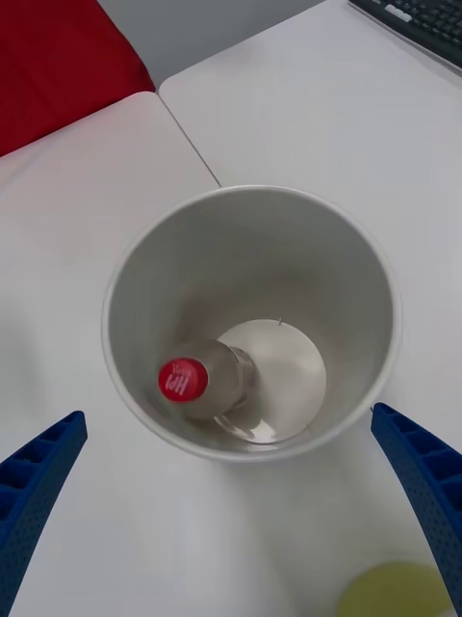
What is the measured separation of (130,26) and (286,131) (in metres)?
0.380

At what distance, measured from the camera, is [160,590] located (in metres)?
0.389

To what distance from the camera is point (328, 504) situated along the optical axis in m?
0.403

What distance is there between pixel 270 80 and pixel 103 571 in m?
0.772

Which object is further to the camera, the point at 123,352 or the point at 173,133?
the point at 173,133

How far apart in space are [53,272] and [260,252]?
35.3 centimetres

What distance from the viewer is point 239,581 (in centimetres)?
38.6

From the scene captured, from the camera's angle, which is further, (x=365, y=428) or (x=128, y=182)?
(x=128, y=182)

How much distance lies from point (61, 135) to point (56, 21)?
0.561ft

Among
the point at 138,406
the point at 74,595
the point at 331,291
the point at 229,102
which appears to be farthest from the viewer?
the point at 229,102

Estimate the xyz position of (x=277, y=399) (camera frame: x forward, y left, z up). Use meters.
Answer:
(0.448, -0.060, -0.104)

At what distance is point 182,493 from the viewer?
42.6 centimetres

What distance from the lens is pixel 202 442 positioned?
25.4cm

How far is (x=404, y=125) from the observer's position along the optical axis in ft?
1.926

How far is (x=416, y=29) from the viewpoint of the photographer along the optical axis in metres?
0.647

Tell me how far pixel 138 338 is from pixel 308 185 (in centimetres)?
38.7

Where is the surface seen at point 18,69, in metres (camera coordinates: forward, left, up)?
(0.589, 0.328, 0.380)

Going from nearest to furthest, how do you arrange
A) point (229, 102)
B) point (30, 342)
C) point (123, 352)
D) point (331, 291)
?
1. point (123, 352)
2. point (331, 291)
3. point (30, 342)
4. point (229, 102)

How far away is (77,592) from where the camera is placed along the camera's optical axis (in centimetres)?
39.5

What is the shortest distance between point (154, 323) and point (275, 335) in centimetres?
18.8

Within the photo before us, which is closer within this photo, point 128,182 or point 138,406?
point 138,406

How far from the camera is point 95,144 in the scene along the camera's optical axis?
2.185 ft

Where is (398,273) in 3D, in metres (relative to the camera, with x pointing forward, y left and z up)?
(0.493, -0.225, 0.050)
